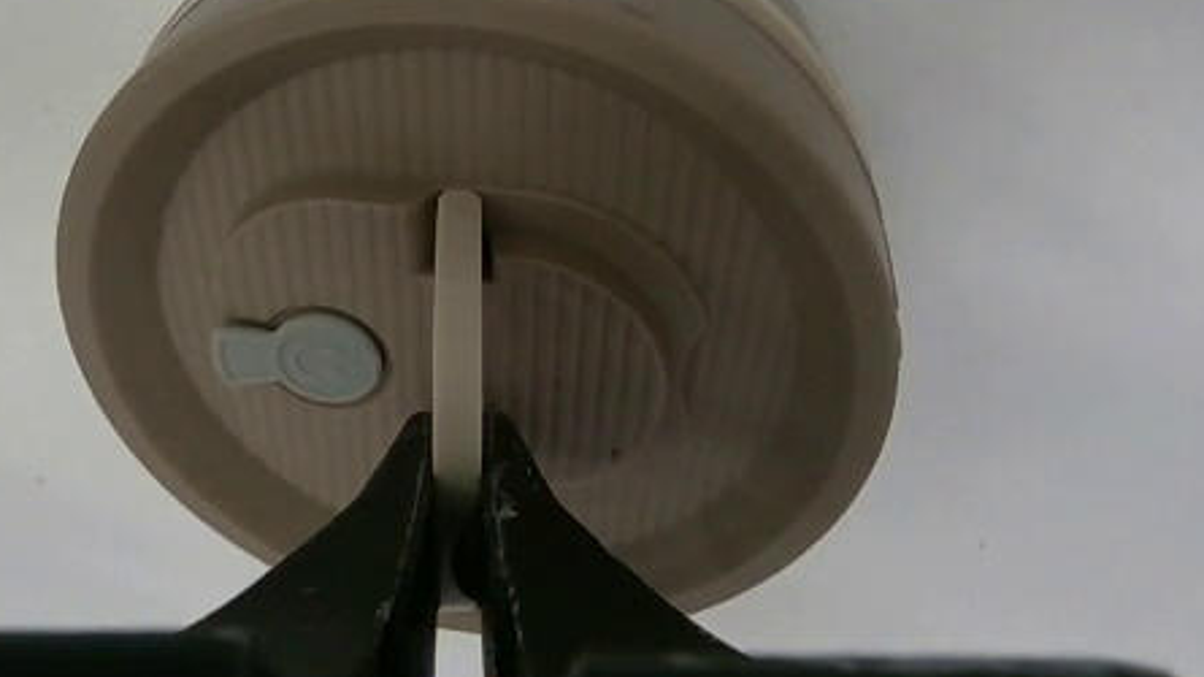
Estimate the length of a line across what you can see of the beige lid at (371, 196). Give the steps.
True size ≈ 10.4 cm
Edge pixels: (78, 162), (885, 256)
Size in pixels = sqrt((885 - 78)^2 + (256 - 162)^2) = 812 px
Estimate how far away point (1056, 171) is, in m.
0.191
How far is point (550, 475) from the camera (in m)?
0.153
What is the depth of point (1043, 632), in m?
0.270
